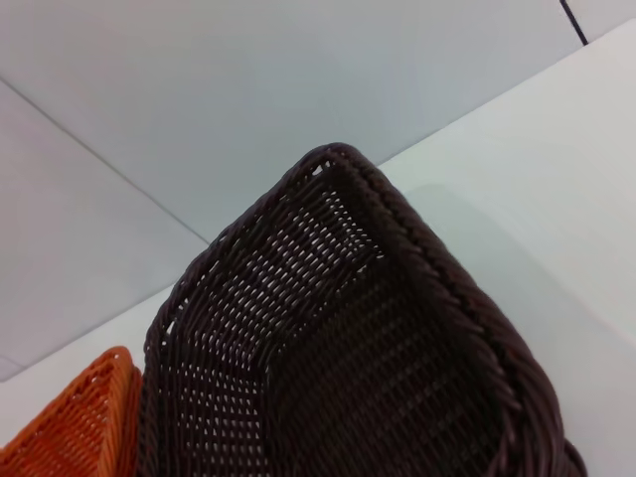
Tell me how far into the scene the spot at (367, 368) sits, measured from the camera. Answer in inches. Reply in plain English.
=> The spot at (367, 368) lies at roughly 15 inches from the camera.
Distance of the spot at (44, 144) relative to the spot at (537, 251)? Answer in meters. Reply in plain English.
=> As the crow flies, the spot at (537, 251) to the spot at (44, 144) is 0.45 meters.
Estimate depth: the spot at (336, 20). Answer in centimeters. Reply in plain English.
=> The spot at (336, 20) appears at a camera distance of 46 centimeters.
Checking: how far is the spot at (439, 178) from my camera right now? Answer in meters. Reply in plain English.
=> The camera sees the spot at (439, 178) at a depth of 0.48 meters.
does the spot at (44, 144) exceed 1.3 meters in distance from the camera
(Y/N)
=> N
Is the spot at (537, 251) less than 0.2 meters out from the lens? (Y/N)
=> N
